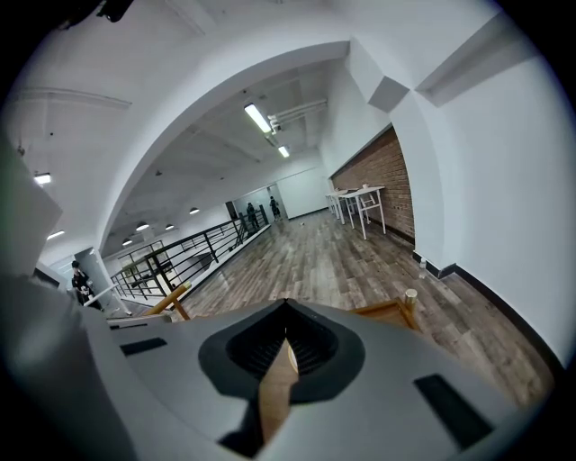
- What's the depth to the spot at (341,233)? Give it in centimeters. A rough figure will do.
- roughly 267 centimeters
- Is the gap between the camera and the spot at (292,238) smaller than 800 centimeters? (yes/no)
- yes
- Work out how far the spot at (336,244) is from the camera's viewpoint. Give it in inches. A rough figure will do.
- roughly 89 inches
